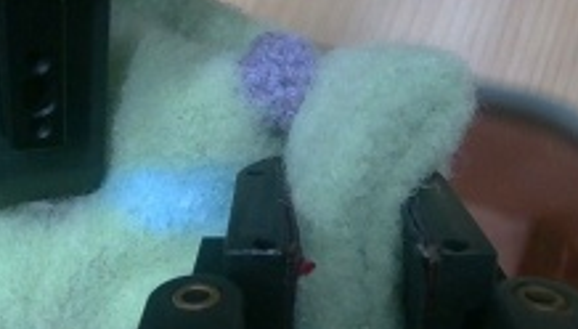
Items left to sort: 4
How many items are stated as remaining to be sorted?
4 items

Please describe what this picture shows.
A pair of black gripper jaws is positioned around part of a fuzzy, pale-green fabric item, with a wood-grained surface visible in the background.

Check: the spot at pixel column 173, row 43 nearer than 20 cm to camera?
Yes.

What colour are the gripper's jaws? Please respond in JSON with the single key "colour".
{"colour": "black"}

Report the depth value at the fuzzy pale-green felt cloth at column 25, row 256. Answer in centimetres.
10.0 cm.

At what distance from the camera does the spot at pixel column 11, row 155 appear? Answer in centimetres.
9.0 cm.

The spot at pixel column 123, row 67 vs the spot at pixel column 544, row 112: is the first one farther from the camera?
No.

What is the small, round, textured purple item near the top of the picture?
A fuzzy purple ball

